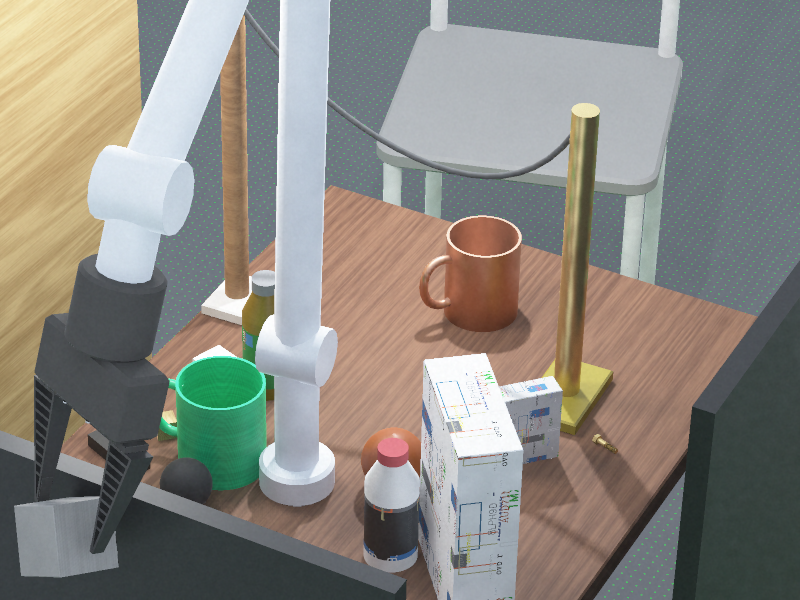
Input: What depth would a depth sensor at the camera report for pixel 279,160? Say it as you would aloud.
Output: Two hundred fifty-five centimetres
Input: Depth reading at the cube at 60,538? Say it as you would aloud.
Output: Two hundred nineteen centimetres
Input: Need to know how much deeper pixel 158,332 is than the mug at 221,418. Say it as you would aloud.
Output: One hundred eighty-four centimetres
